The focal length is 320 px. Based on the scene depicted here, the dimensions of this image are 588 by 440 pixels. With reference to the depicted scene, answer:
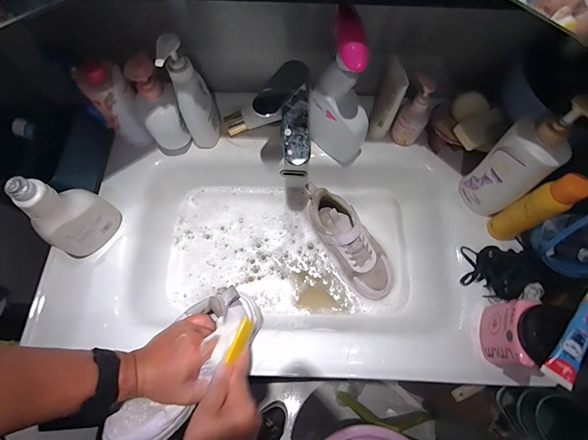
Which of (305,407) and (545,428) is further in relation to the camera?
(305,407)

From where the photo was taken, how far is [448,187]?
620 millimetres

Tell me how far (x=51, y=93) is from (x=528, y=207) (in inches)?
31.18

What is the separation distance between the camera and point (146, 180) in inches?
24.45

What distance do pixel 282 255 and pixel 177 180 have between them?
259mm

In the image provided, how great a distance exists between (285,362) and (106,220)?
36.7 cm

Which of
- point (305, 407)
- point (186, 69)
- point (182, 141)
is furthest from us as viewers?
point (305, 407)

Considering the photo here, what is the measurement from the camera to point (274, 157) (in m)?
0.62

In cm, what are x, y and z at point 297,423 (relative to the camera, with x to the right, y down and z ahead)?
(1.4, 73.9, 117.9)

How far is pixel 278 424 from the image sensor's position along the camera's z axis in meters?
1.14

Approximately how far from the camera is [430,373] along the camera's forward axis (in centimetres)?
48.7

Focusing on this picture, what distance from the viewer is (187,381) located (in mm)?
409

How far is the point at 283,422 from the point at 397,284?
0.81 metres

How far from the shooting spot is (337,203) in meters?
0.62

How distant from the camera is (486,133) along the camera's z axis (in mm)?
539

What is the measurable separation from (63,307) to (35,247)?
0.593ft

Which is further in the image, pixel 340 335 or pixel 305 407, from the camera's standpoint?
pixel 305 407

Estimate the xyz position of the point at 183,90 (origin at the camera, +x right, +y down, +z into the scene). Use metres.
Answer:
(-0.166, -0.196, 0.485)

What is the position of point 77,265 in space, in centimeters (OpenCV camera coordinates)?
(-36.0, 7.6, 54.3)

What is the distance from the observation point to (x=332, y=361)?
19.20 inches

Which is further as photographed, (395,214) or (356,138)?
(395,214)

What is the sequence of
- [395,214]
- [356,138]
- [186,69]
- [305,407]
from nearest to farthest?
[186,69]
[356,138]
[395,214]
[305,407]
